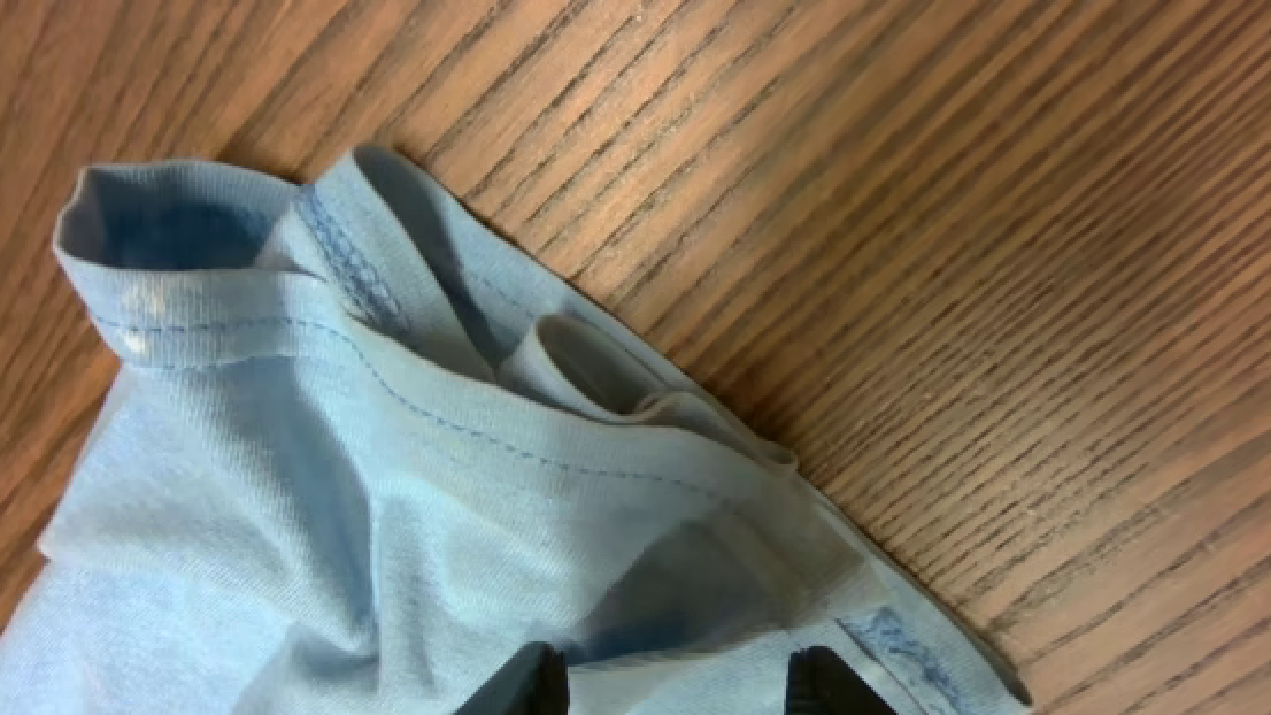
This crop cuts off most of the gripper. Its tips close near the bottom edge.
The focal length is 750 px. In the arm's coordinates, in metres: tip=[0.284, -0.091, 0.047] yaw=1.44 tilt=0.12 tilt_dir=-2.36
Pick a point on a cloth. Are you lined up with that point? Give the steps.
Cloth: pixel (407, 474)
Going straight down, the gripper lands at: (696, 525)
Gap right in the image ≈ -0.051 m
Gap up in the image ≈ 0.007 m
Image right, in the arm's axes = (cos(yaw), sin(yaw)) = (cos(1.44), sin(1.44)) = (0.130, 0.991)
Image up, in the arm's axes = (-sin(yaw), cos(yaw)) = (-0.991, 0.130)
Move = gap right × image right + gap up × image up = -0.051 × (0.130, 0.991) + 0.007 × (-0.991, 0.130) = (-0.014, -0.050) m
Goal = tip + move = (0.284, -0.091) + (-0.014, -0.050) = (0.270, -0.141) m
Distance to move = √((-0.014)² + (-0.050)²) = 0.052 m
Lined up (within 0.02 m)? 0.052 ≥ 0.02, so no
